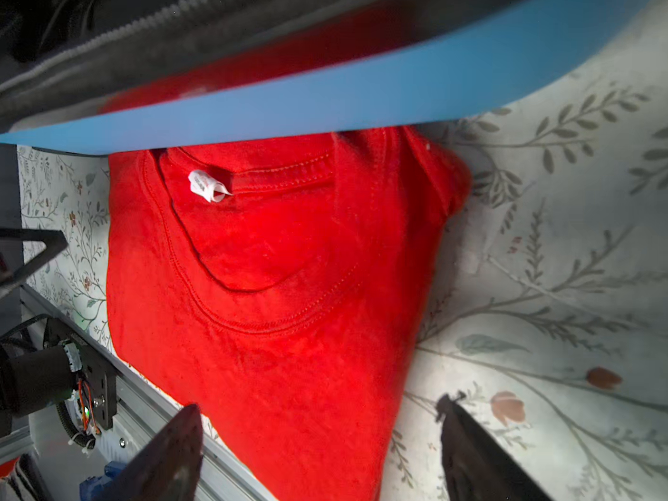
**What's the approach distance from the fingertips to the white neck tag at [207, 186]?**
Roughly 10.6 centimeters ahead of the tips.

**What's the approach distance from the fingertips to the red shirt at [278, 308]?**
Roughly 6.5 centimeters ahead of the tips.

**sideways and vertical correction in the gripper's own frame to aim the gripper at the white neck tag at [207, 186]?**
Aligning the claw with the white neck tag at [207, 186] in the tool frame takes 6.1 centimeters left and 3.4 centimeters up.

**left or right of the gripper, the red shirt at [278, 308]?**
Hmm, left.

